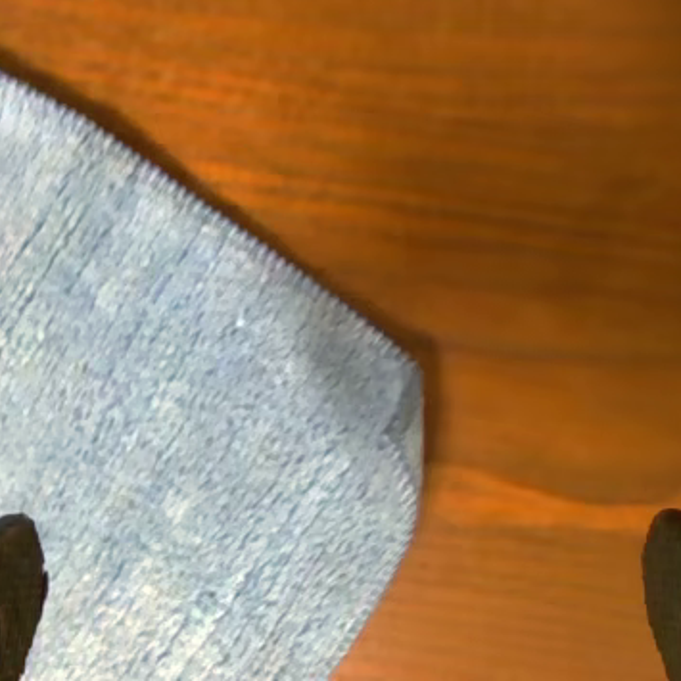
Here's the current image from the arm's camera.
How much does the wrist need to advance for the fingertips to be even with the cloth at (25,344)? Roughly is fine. 3 inches.
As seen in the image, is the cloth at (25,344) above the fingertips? Yes.
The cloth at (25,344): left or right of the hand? Left.
